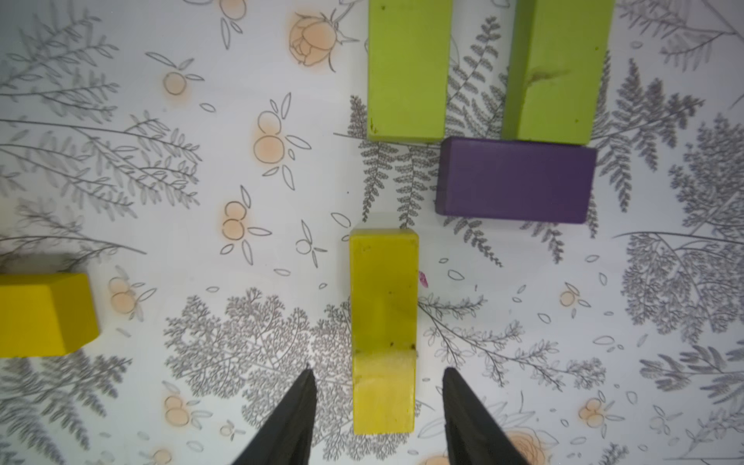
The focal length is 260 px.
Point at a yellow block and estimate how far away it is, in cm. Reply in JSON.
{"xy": [383, 250], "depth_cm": 10.6}
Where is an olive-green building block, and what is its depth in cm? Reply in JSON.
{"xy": [562, 30], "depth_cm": 9.5}
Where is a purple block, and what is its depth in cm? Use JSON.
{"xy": [505, 179], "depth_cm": 10.3}
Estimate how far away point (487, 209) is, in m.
0.105
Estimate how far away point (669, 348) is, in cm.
13.7
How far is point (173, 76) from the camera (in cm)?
10.4
